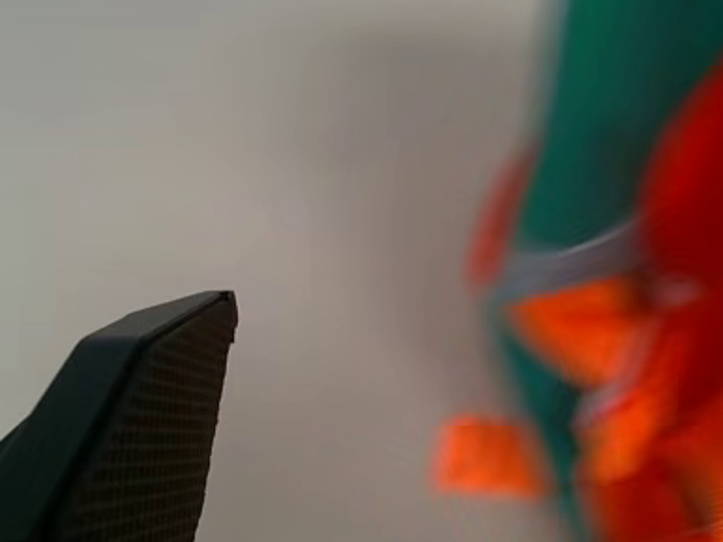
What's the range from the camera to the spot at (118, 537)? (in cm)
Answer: 6.8
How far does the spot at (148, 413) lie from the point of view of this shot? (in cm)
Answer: 7.4
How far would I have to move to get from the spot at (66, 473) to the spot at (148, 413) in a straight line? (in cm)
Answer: 1.2
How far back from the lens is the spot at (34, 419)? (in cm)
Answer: 7.0
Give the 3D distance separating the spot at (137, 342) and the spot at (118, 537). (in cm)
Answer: 1.9
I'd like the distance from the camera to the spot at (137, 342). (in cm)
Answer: 7.6
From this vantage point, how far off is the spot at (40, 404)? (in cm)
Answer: 7.1
